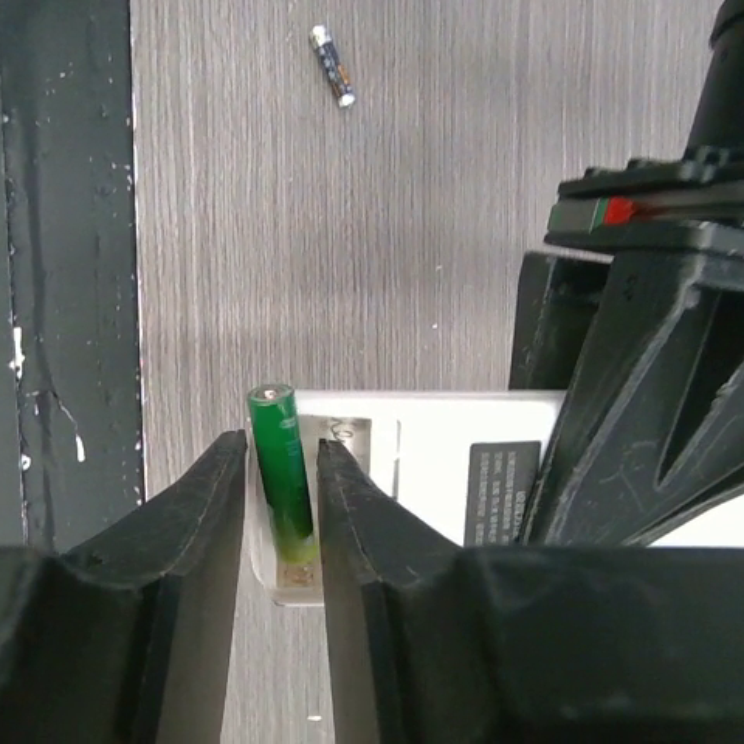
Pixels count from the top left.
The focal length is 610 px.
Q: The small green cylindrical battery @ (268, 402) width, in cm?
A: 1.0 cm.
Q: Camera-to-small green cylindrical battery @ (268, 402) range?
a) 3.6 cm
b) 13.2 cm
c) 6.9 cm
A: b
